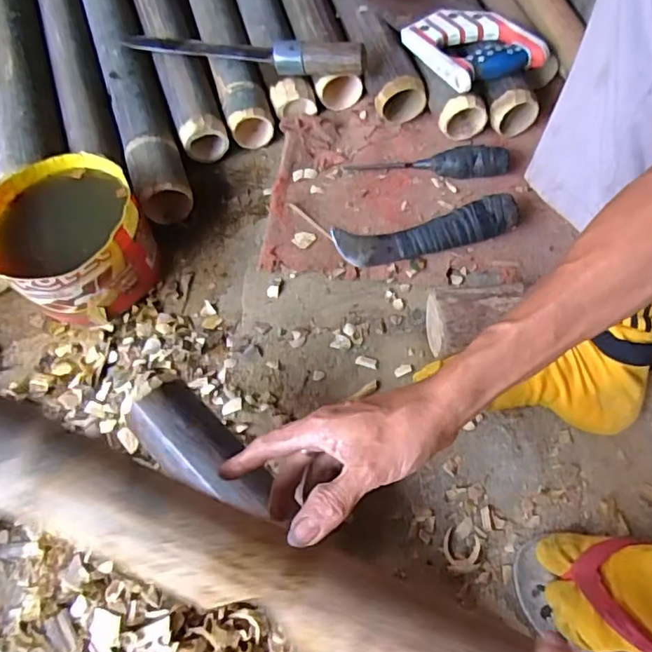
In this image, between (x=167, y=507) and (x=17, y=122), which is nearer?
(x=167, y=507)

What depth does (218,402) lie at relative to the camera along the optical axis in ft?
1.892

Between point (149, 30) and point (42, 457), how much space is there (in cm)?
63.0

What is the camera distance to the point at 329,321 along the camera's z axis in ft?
2.010

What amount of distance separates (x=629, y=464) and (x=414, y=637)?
1.031 feet

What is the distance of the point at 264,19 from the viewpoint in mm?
729

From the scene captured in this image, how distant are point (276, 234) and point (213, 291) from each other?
96mm

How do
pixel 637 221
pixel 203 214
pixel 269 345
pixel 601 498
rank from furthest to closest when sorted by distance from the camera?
pixel 203 214 → pixel 269 345 → pixel 601 498 → pixel 637 221

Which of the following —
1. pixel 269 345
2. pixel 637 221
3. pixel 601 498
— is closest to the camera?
pixel 637 221

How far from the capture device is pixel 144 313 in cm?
62.5

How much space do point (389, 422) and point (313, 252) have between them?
34.9 cm

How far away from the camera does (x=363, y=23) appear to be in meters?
0.709

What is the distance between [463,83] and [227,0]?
0.353m

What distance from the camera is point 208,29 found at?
29.03 inches

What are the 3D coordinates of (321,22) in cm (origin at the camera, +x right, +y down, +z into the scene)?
(-0.4, -38.8, 71.1)

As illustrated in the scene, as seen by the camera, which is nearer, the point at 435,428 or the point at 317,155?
the point at 435,428

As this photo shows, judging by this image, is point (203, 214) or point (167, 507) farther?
point (203, 214)

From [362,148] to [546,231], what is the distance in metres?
0.246

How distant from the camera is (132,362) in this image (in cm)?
58.8

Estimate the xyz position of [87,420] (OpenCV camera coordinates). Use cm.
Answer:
(-22.3, 8.9, 56.1)

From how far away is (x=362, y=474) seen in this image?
32.0 centimetres

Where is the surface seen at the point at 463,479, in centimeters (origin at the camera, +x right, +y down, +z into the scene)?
(13.3, 14.7, 53.2)

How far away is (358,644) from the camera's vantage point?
0.323m
